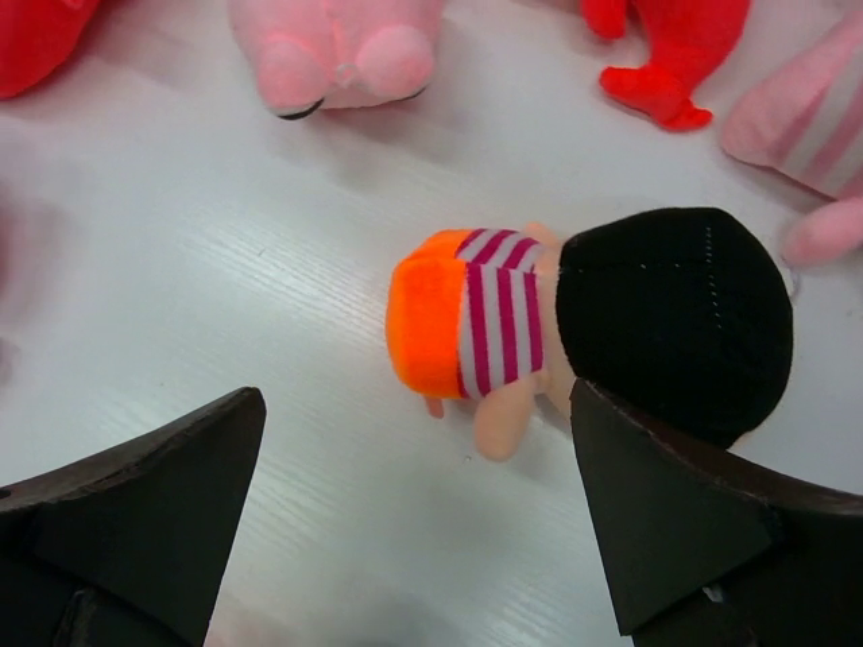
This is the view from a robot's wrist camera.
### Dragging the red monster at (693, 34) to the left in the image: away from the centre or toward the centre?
toward the centre

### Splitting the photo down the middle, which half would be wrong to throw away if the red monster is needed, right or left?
right

